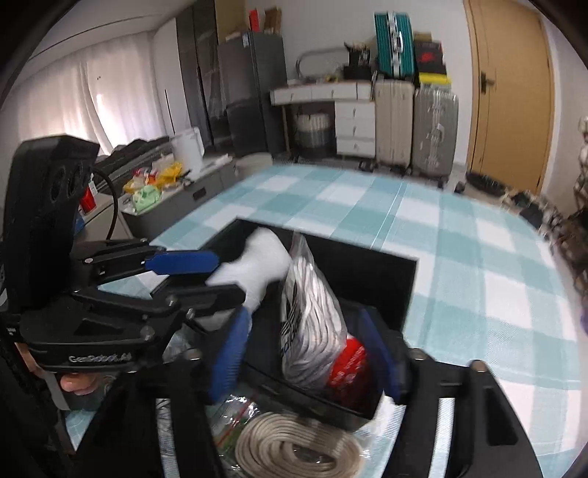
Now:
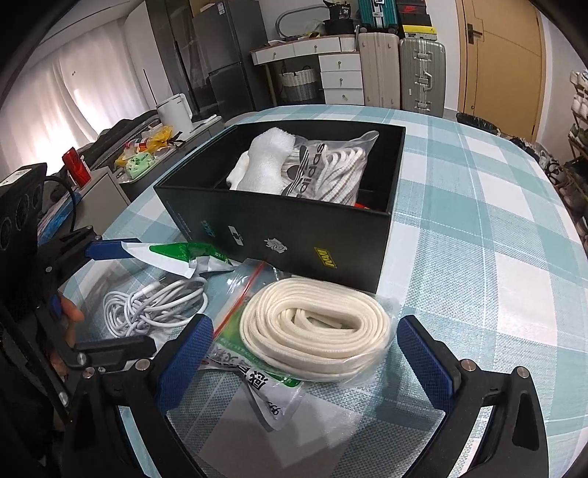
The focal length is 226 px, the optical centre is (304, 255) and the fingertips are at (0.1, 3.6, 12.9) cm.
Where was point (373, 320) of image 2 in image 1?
[348, 462]
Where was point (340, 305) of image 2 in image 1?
[321, 446]
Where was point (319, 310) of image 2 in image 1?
[303, 446]
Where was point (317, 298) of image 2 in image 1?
[302, 436]
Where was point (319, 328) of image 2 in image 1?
[303, 463]
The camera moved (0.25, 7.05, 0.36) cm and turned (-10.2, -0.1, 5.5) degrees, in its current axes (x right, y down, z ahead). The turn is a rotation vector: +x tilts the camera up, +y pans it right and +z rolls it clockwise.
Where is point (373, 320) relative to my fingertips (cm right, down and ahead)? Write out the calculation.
Same point in image 1: (348, 462)
Lens distortion: too large to triangulate
Depth ~ 11.1 cm
Right of the camera ~ 3.6 cm
Down from the camera ~ 3.4 cm
From the fingertips = (right, down, depth) - fingertips = (3.6, 3.4, 11.1) - (0.1, 3.6, 12.9) = (3.5, -0.2, -1.8) cm
Is that point where the fingertips would close? maybe
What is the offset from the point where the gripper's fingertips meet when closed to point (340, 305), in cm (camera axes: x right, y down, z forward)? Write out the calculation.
Same point in image 1: (321, 446)
Lens distortion: too large to triangulate
Depth ~ 11.8 cm
Right of the camera = (x - centre x) * depth / focal length = (340 - 304) * 11.8 / 226 = 1.9 cm
Down from the camera = (y - centre y) * depth / focal length = (305 - 255) * 11.8 / 226 = 2.6 cm
From the fingertips = (right, down, depth) - fingertips = (1.9, 2.6, 11.8) - (0.1, 3.6, 12.9) = (1.8, -1.0, -1.1) cm
Is that point where the fingertips would close? maybe
